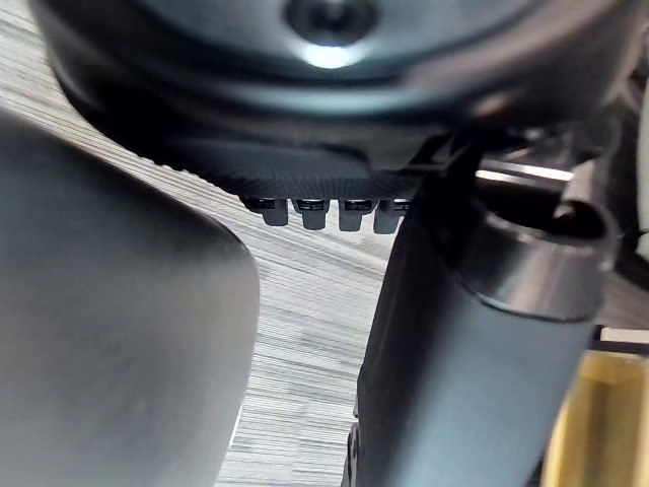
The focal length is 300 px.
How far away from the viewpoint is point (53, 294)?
0.241ft

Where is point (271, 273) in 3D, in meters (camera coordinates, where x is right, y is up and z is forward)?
(-0.120, -0.030, 0.555)

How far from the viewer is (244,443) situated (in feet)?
1.704

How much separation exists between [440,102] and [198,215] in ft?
0.378

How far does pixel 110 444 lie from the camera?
3.35 inches

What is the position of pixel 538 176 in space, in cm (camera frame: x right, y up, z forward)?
(3.0, 1.2, 4.5)

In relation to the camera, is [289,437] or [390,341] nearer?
[390,341]

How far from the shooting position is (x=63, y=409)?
0.074m

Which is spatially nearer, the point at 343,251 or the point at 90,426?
the point at 90,426

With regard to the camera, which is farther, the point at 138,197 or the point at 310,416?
the point at 310,416

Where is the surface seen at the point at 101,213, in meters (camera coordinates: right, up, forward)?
(-0.068, 0.012, 0.088)

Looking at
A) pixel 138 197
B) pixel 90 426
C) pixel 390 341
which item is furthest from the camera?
pixel 138 197

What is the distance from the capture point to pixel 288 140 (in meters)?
0.054

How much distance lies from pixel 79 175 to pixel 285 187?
61mm

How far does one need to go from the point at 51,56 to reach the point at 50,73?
0.567 metres

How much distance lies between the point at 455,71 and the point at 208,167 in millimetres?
50

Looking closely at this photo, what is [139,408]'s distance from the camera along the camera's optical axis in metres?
0.093

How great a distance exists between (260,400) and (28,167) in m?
0.544

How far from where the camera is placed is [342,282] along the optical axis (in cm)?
62.0

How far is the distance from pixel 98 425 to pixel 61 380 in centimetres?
1.8

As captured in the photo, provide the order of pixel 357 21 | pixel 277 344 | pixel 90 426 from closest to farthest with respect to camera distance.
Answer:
pixel 357 21 < pixel 90 426 < pixel 277 344

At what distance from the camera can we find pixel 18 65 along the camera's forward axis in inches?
16.04

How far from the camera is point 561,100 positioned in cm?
4.1
